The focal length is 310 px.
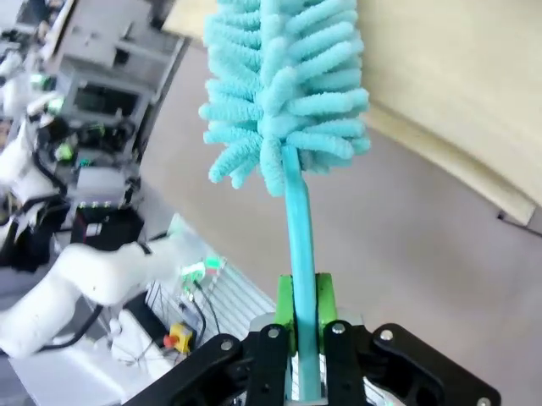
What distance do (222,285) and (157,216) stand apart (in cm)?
141.5

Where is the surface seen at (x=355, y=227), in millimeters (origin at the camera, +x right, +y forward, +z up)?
(150, 497, -26)

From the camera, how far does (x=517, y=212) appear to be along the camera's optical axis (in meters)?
0.231

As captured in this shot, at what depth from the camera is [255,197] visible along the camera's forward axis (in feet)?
1.984

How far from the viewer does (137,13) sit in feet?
7.109

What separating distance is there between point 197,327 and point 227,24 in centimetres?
90.1

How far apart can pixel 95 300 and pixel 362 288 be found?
530 millimetres

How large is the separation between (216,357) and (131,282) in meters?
0.620

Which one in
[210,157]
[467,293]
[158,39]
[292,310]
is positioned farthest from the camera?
[158,39]

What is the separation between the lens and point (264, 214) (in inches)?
23.43

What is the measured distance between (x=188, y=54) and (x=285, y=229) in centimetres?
50.8

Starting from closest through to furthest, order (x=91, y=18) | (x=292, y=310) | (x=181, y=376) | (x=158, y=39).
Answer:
(x=181, y=376), (x=292, y=310), (x=158, y=39), (x=91, y=18)

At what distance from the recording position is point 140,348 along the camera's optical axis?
927mm

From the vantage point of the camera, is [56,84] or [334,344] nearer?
[334,344]

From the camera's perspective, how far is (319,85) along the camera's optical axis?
0.435 feet

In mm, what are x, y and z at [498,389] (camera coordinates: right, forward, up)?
(400, 346, -306)

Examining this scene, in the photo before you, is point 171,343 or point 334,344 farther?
point 171,343

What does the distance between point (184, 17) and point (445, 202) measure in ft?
1.384

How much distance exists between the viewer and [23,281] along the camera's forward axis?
2.458m

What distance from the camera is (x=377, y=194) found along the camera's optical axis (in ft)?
1.551

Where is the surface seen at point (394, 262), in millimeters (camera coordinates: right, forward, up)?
(207, 461, -82)

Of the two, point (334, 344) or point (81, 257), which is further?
point (81, 257)

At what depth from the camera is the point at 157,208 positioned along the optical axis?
2.086 metres
